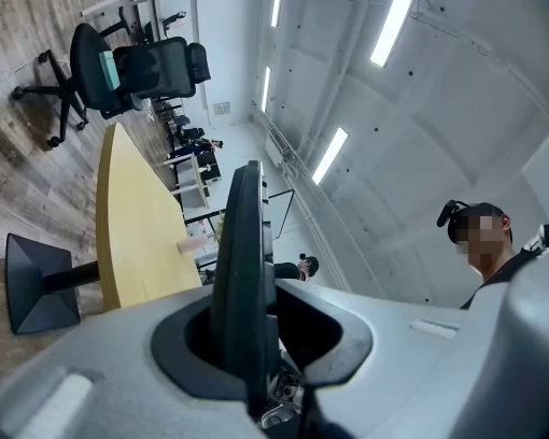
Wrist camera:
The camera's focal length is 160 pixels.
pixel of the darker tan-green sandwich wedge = darker tan-green sandwich wedge not found
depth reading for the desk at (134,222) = 1ft
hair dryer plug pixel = not found
